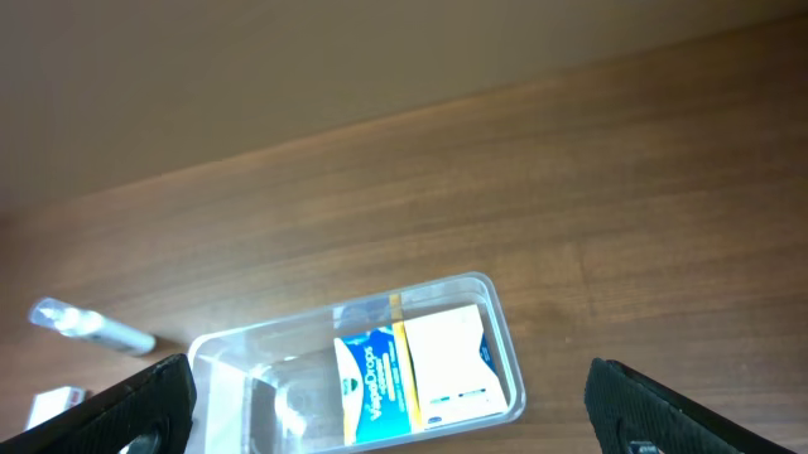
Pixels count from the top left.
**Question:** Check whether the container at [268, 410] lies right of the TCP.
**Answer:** no

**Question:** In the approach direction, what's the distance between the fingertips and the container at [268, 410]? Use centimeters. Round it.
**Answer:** 26 centimeters or so.

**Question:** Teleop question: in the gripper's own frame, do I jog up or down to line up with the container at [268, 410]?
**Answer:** Go down.

